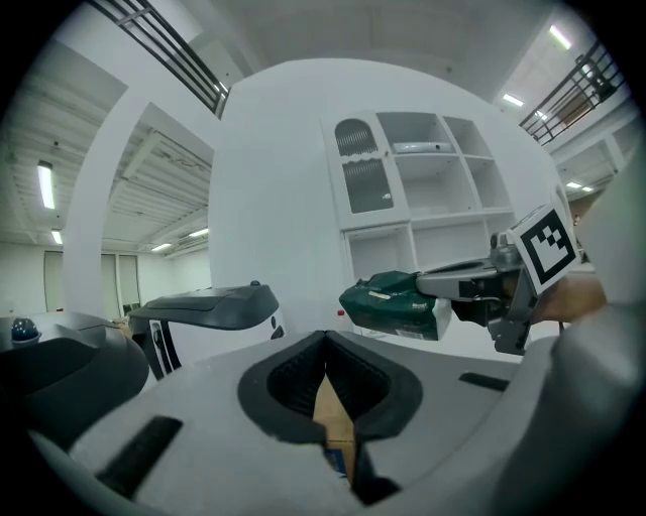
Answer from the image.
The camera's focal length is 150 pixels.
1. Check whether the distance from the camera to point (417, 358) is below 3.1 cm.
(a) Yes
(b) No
(b) No
